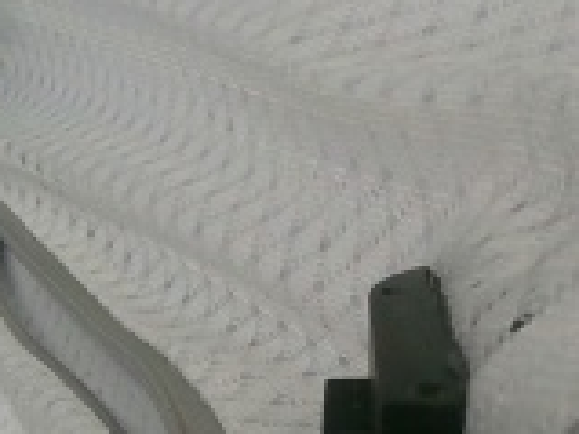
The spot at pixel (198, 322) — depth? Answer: Close to 16.1 cm.
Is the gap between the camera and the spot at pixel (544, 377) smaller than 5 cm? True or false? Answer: false
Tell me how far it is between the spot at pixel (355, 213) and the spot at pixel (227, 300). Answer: Best guess: 3.3 cm.
